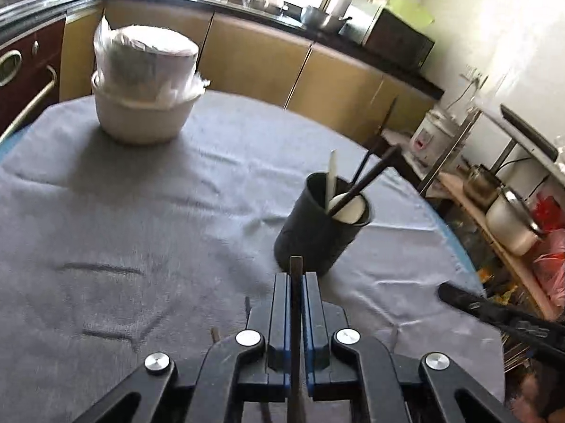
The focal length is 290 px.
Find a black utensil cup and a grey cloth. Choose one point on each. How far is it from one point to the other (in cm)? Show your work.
Black utensil cup: pixel (310, 235), depth: about 29.0 cm
Grey cloth: pixel (95, 254), depth: about 24.1 cm
Offset in the image plane: about 21.7 cm
Depth offset = 29.0 - 24.1 = 4.9 cm
Total distance = sqrt(offset in the image plane^2 + depth offset^2) = sqrt(21.7^2 + 4.9^2) = 22.2 cm
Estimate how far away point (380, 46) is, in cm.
129.5
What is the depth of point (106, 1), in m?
0.67
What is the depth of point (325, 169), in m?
0.55
